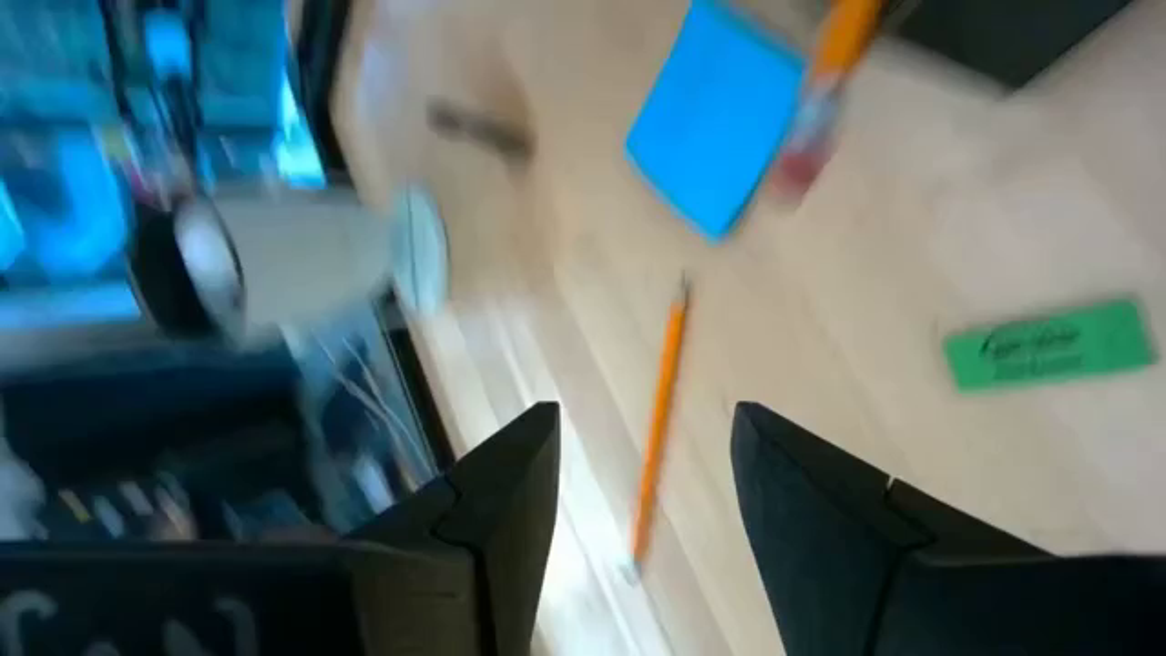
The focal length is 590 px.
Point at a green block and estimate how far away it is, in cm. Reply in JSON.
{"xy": [1079, 343], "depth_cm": 17.2}
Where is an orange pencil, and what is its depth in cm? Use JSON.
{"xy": [675, 334], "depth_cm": 29.4}
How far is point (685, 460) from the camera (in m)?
0.31
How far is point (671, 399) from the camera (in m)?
0.31
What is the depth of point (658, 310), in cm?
30.6
